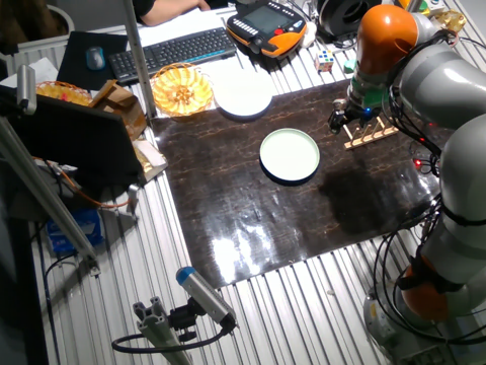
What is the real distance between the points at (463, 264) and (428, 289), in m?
0.095
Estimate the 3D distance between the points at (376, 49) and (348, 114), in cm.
28.5
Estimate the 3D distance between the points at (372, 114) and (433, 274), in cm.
54.3
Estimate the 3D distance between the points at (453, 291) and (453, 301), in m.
0.029
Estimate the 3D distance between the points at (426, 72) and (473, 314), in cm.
51.2
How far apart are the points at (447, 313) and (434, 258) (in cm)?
12.9
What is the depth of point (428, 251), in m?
0.926
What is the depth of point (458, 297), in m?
0.917
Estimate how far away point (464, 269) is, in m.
0.874
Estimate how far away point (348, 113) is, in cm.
123.2
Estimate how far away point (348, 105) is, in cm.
121.5
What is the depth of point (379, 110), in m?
1.271
